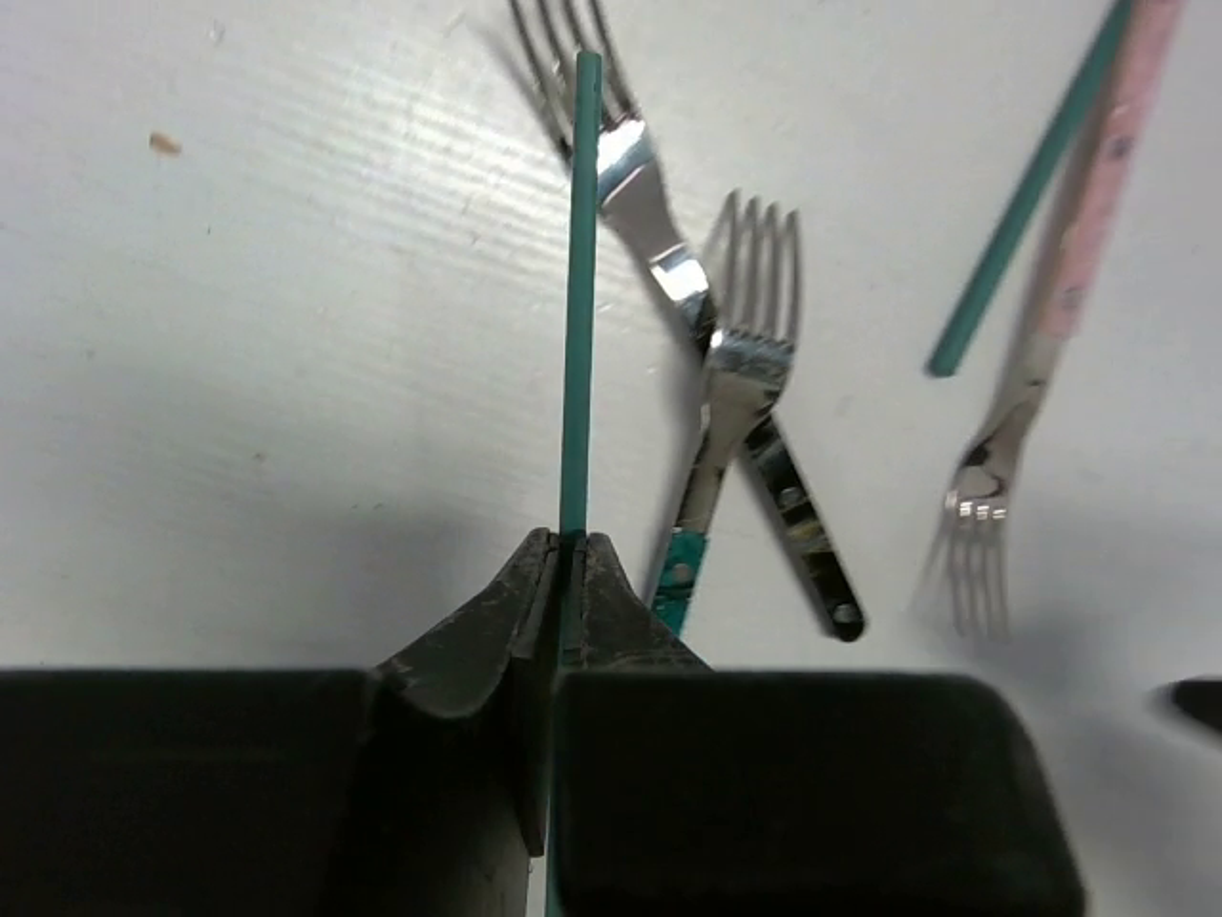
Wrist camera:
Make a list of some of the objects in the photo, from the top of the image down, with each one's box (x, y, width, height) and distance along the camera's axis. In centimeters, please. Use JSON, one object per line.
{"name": "fork with black handle", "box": [510, 0, 355, 642], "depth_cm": 20.7}
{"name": "fork with pink handle", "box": [945, 0, 239, 638], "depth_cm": 25.2}
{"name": "fork with green handle", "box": [653, 193, 149, 441], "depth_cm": 20.8}

